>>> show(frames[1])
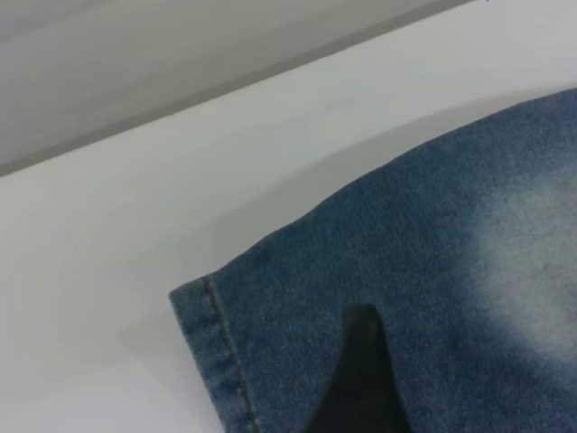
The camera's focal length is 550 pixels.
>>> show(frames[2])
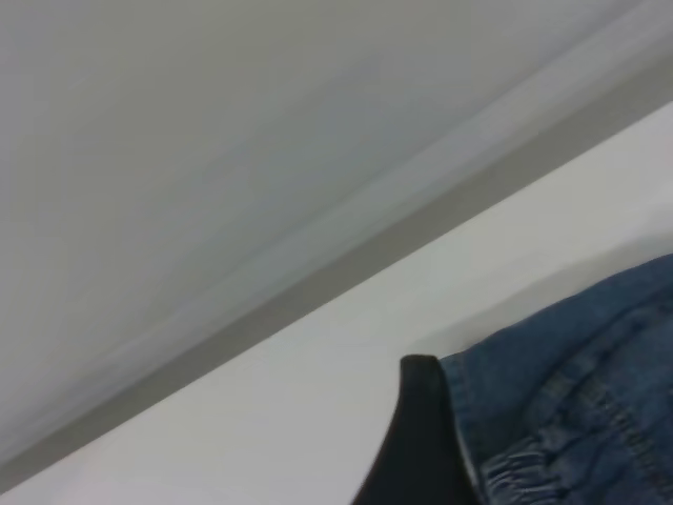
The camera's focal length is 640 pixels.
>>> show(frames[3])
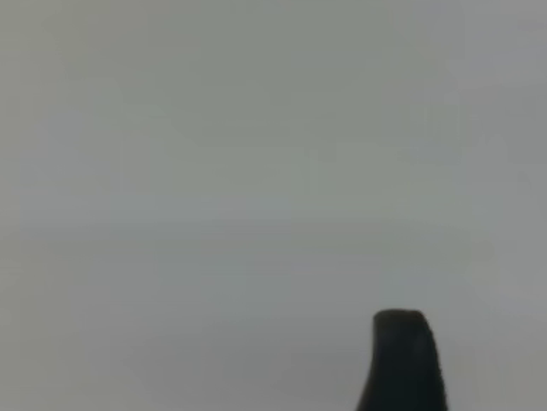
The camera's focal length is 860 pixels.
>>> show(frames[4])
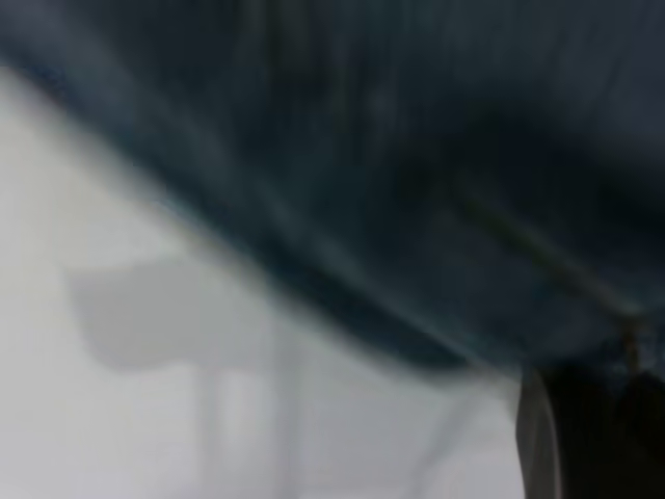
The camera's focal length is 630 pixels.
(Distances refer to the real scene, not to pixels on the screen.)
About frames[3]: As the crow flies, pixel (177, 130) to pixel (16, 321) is 6.0 in.
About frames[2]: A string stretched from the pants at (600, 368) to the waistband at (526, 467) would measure 3.4 in.
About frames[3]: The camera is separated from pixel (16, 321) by 18.5 in.
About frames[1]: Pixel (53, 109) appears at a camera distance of 12.8 in.
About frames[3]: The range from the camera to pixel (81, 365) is 17.9 in.
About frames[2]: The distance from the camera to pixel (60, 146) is 14.3 in.
